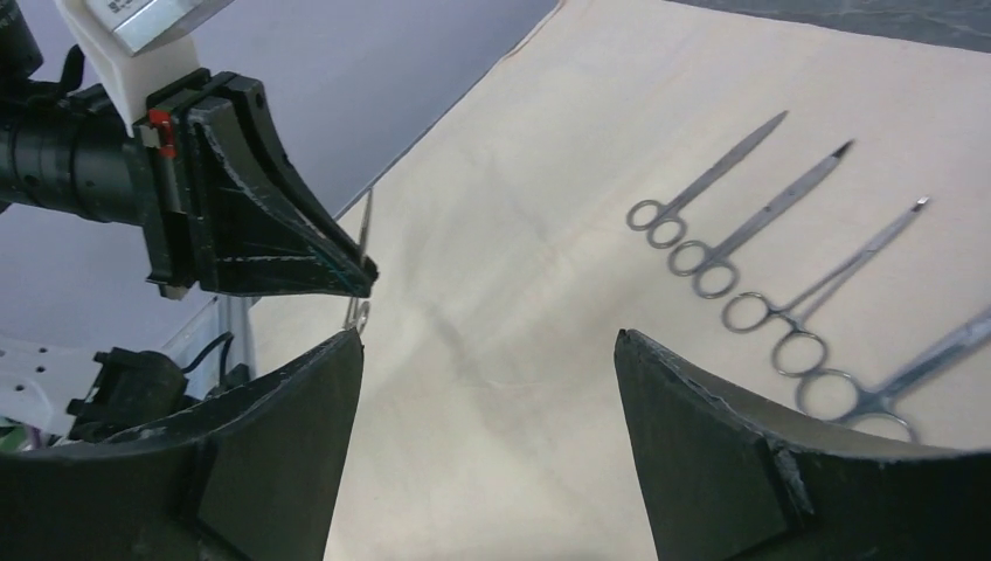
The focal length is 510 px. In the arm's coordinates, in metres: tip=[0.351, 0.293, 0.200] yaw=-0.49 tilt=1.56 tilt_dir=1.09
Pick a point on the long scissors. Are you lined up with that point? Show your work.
Long scissors: at (716, 254)
Going straight down, the gripper lands at: (666, 495)
Offset right in the picture ≈ 0.065 m
Offset up in the picture ≈ 0.144 m
Picture right, in the arm's axes = (cos(yaw), sin(yaw)) = (cos(-0.49), sin(-0.49)) = (0.882, -0.471)
Picture up, in the arm's axes = (-sin(yaw), cos(yaw)) = (0.471, 0.882)
Move = offset right · picture right + offset up · picture up = 0.065 · (0.882, -0.471) + 0.144 · (0.471, 0.882) = (0.125, 0.096) m
Goal = tip + move = (0.351, 0.293) + (0.125, 0.096) = (0.476, 0.389) m
Distance to move = √(0.125² + 0.096²) = 0.158 m
Lined up (within 0.02 m)? 0.158 ≥ 0.02, so no
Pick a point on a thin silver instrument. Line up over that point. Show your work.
Thin silver instrument: at (359, 309)
Going straight down, the gripper lands at: (666, 495)
Offset right in the picture ≈ -0.271 m
Offset up in the picture ≈ 0.224 m
Picture right, in the arm's axes = (cos(yaw), sin(yaw)) = (cos(-0.49), sin(-0.49)) = (0.882, -0.471)
Picture up, in the arm's axes = (-sin(yaw), cos(yaw)) = (0.471, 0.882)
Move = offset right · picture right + offset up · picture up = -0.271 · (0.882, -0.471) + 0.224 · (0.471, 0.882) = (-0.134, 0.325) m
Goal = tip + move = (0.351, 0.293) + (-0.134, 0.325) = (0.217, 0.618) m
Distance to move = √((-0.134)² + 0.325²) = 0.352 m
Already lined up (within 0.02 m)? 0.352 ≥ 0.02, so no
